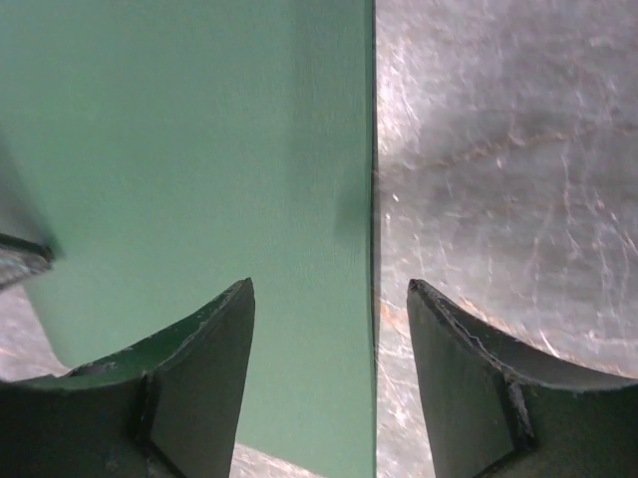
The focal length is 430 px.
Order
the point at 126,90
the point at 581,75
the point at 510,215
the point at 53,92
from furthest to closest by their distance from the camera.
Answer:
the point at 53,92 > the point at 126,90 > the point at 510,215 > the point at 581,75

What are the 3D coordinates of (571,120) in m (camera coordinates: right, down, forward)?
(0.075, -0.035, 0.125)

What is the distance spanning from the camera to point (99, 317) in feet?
1.018

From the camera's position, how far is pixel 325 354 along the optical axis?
222mm

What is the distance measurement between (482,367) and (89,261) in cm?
27.3

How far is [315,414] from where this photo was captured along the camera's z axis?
0.820ft

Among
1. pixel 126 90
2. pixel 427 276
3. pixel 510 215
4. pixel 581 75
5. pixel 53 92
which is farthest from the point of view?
pixel 53 92

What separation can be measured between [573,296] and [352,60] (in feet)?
0.371

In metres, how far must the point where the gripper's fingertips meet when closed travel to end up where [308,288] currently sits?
0.058

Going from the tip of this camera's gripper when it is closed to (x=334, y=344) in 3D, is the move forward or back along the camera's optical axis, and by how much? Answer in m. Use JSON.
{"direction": "forward", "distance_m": 0.066}

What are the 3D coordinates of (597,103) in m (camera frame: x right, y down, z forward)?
(0.080, -0.039, 0.120)

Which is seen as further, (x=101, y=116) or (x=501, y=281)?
(x=101, y=116)

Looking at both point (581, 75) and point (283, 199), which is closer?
point (581, 75)

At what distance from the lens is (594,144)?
4.91 inches

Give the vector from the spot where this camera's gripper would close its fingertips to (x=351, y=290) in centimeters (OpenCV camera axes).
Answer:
(1.1, 0.6, 4.5)

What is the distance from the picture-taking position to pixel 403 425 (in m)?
0.219

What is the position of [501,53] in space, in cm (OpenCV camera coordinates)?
(5.4, -5.5, 12.5)

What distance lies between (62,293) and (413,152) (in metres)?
0.288

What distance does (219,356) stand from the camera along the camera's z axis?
103mm

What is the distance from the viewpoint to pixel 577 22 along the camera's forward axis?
114 millimetres

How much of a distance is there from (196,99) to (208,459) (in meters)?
0.142

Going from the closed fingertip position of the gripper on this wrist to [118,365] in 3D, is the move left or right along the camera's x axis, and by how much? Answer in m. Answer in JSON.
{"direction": "left", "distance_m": 0.040}

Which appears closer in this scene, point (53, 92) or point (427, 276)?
point (427, 276)

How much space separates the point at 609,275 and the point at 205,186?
165mm

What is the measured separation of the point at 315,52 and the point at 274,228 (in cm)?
7.9

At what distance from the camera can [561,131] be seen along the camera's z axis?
127 mm

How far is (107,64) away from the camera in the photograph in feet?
0.648
